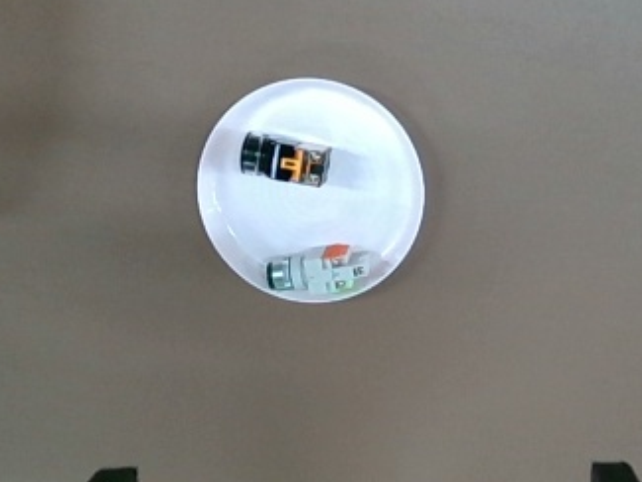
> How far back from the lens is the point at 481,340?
64.8 cm
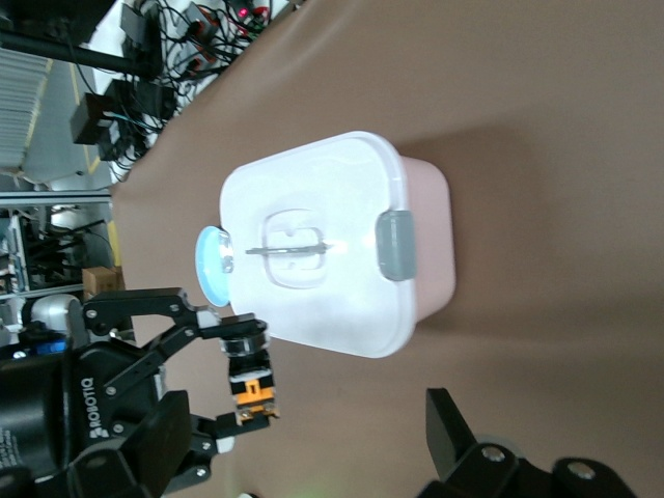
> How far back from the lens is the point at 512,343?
46.6 cm
